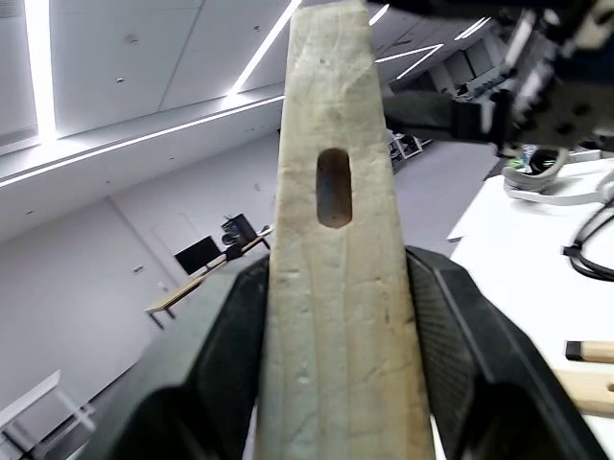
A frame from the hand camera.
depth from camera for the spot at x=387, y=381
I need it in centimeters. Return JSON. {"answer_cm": 6.9}
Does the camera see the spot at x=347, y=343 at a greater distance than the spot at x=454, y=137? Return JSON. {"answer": false}
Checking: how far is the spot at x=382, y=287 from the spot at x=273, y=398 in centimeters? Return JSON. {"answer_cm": 3.8}
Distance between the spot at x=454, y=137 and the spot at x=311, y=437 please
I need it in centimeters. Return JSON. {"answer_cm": 16.8}
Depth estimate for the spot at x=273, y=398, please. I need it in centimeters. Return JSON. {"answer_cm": 6.9}
